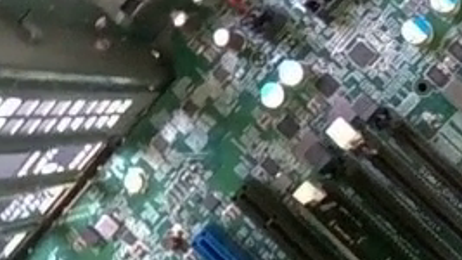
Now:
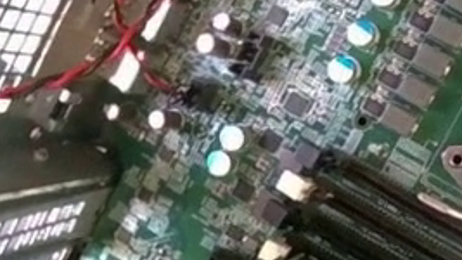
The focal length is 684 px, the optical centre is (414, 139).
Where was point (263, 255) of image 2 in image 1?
[298, 195]
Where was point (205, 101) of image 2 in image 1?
[272, 30]
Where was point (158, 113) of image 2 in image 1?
[223, 31]
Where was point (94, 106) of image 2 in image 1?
[162, 9]
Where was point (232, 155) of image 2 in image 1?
[287, 89]
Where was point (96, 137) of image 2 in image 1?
[151, 41]
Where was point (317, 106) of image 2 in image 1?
[381, 61]
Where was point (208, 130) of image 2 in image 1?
[267, 60]
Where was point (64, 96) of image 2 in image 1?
out of view
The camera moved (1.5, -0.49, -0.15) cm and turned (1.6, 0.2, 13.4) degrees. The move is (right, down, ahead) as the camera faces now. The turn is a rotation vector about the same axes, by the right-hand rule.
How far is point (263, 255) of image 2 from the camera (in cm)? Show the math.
In image 1: (298, 195)
Lens distortion: small
With the camera's turn undone = (298, 195) rotated by (-1.6, -0.2, -13.4) degrees = (314, 240)
Parallax in x = 314 - 263 = 51 px
Pixels from centre = 314 - 414 = -100 px
Depth = (focal length · move right - pixels from centre · move ahead) / parallax = (684 · 1.5 - (-100) · (-0.15)) / 51 = (1026 - 15) / 51 = 1011 / 51 = 19.8 cm
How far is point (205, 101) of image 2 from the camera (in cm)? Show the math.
In image 1: (272, 30)
Lens distortion: small
With the camera's turn undone = (272, 30) rotated by (-1.6, -0.2, -13.4) degrees = (251, 85)
Parallax in x = 251 - 205 = 46 px
Pixels from centre = 251 - 414 = -163 px
Depth = (focal length · move right - pixels from centre · move ahead) / parallax = (684 · 1.5 - (-163) · (-0.15)) / 46 = (1026 - 24.45) / 46 = 1001.55 / 46 = 21.8 cm
